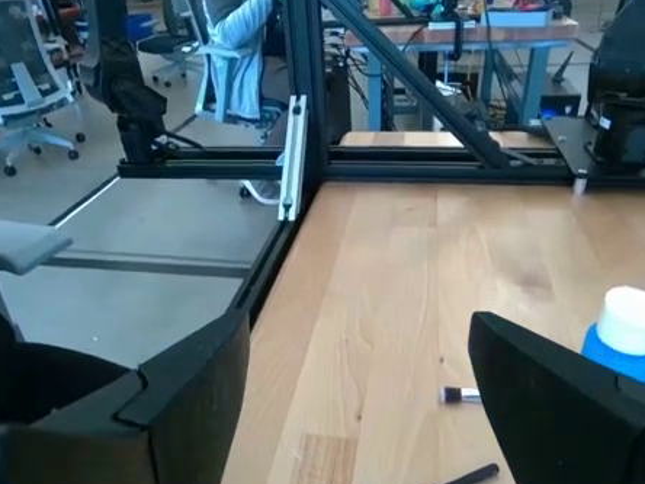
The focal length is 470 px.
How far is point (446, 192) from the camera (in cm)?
55.0
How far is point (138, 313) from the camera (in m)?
1.767
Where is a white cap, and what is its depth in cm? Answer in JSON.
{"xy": [634, 320], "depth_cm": 21.4}
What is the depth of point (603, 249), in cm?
43.1
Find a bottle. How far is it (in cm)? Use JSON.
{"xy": [623, 346], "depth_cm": 22.0}
